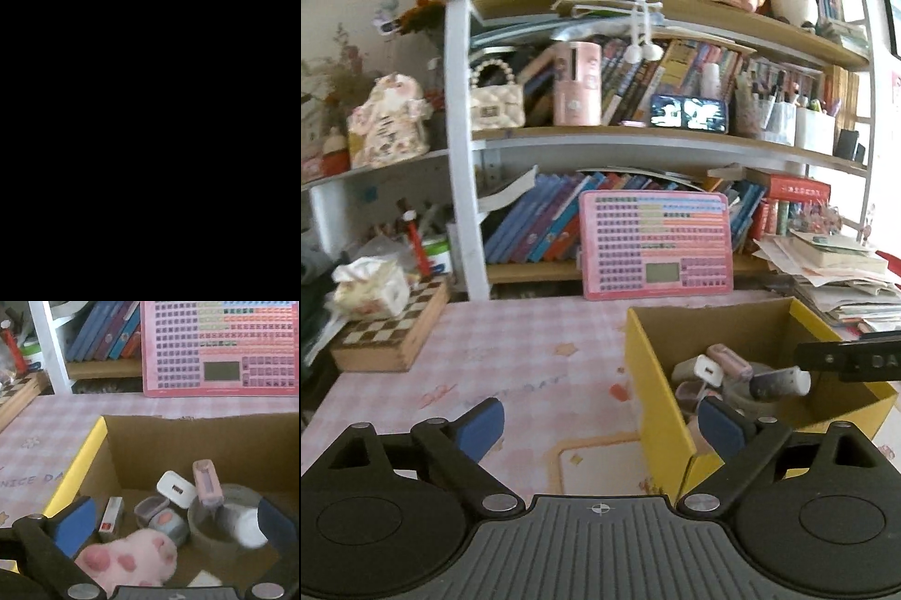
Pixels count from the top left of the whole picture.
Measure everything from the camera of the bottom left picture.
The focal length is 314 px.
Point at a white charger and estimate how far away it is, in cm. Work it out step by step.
Pixel: (175, 487)
Edge pixels: (160, 477), (193, 501)
Apparent size = √((193 - 160)² + (501 - 477)²) = 41 px
Real size ≈ 4.3 cm
Distance = focal length · real size / apparent size = 314 · 4.3 / 41 = 32.9 cm
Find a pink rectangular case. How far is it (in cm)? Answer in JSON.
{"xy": [206, 482], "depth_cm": 32.4}
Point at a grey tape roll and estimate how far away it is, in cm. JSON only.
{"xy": [210, 524], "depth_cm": 30.2}
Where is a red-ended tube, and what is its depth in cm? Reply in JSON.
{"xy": [111, 516], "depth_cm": 34.1}
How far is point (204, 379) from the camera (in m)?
0.600
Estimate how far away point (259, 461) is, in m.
0.348
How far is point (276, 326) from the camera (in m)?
0.555
